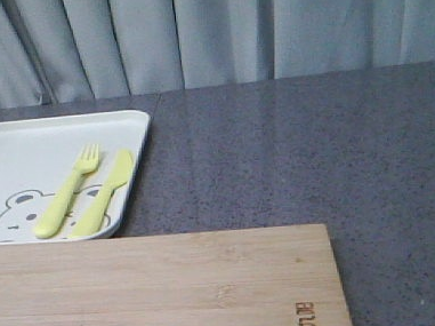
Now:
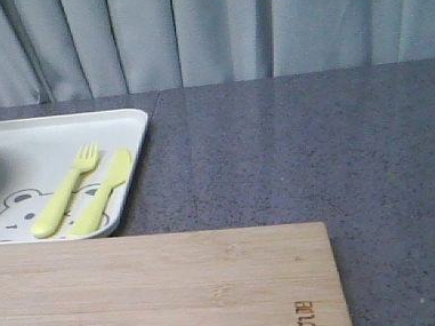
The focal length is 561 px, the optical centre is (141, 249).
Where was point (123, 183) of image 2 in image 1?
[125, 184]
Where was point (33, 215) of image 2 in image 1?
[35, 216]
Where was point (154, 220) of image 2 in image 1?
[155, 221]
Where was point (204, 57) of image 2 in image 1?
[206, 59]
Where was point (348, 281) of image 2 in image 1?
[349, 283]
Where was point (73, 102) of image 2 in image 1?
[75, 103]
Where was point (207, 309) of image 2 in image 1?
[208, 310]
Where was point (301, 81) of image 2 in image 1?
[303, 83]
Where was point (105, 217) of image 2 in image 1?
[107, 218]
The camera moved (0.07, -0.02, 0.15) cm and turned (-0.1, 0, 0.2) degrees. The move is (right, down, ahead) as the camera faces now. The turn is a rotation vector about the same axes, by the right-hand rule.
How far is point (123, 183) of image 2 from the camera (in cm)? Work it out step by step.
Same point in image 1: (125, 184)
Lens distortion: small
Without the rotation = (125, 184) rotated by (0.1, 0, -0.2) degrees = (125, 183)
Disparity in x = 125 − 123 = 2 px, too small to triangulate
Depth by eye ≈ 51.5 cm
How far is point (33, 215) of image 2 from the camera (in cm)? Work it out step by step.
Same point in image 1: (35, 216)
Lens distortion: small
Without the rotation = (35, 216) rotated by (0.1, 0, -0.2) degrees = (35, 215)
Disparity in x = 35 − 33 = 2 px, too small to triangulate
Depth by eye ≈ 49.8 cm
